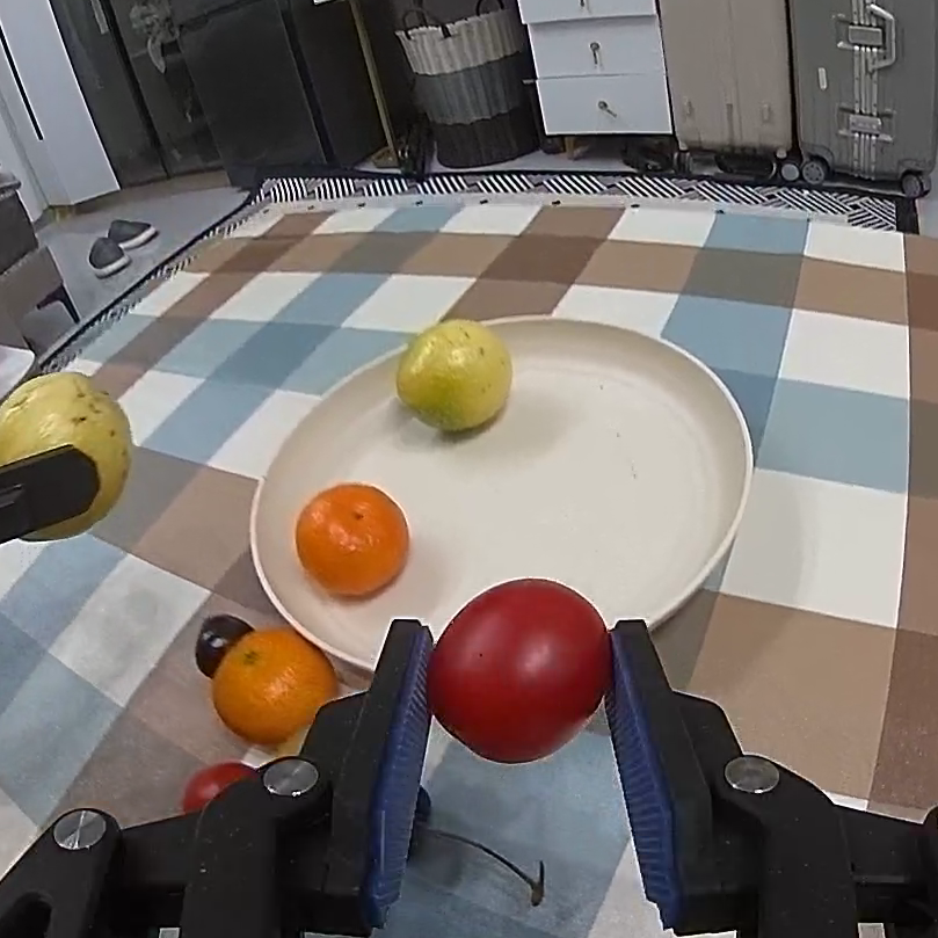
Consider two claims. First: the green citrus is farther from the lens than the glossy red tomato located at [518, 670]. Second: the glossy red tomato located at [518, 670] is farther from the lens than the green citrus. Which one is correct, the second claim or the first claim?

The first claim

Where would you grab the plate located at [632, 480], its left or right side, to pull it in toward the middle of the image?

Left

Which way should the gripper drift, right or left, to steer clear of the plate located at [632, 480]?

Left

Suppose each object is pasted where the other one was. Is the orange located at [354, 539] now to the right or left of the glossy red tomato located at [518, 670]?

Right

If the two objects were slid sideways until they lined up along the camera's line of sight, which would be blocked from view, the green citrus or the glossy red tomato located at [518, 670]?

The green citrus

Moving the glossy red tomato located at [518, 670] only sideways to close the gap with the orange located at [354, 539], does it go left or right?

Left

